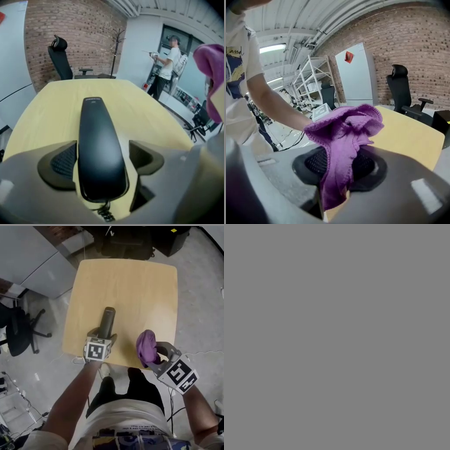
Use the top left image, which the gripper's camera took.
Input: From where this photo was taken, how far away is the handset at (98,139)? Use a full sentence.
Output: The handset at (98,139) has a depth from the camera of 8.9 centimeters.
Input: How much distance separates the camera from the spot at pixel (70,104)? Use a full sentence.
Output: The camera is separated from the spot at pixel (70,104) by 18.6 centimeters.
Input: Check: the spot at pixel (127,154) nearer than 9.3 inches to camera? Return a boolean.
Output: True
